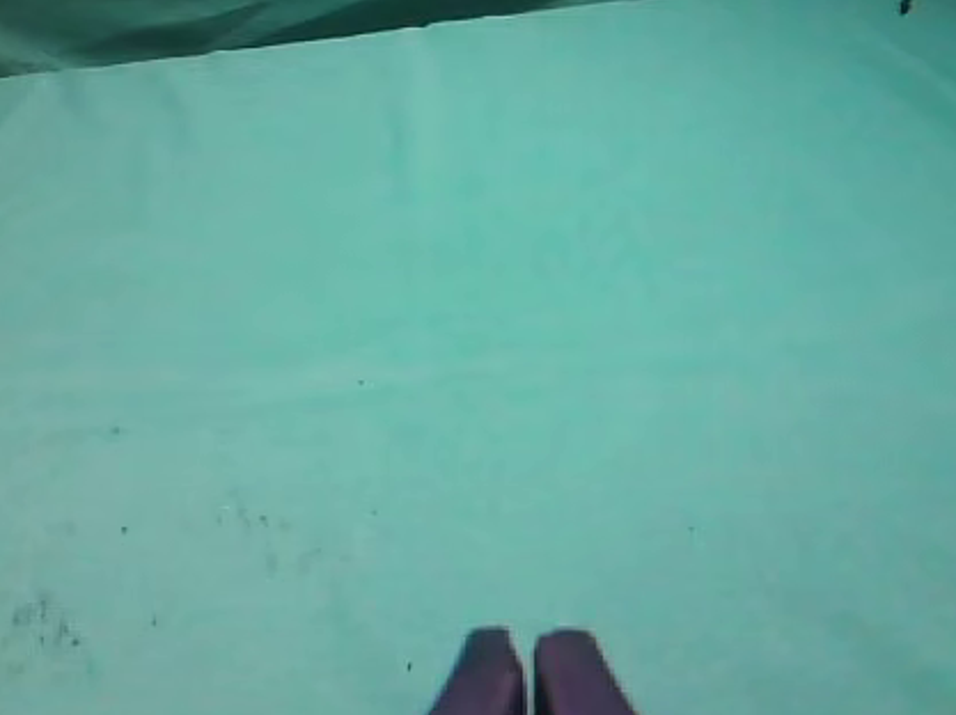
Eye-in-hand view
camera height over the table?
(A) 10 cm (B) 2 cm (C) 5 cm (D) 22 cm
(D) 22 cm
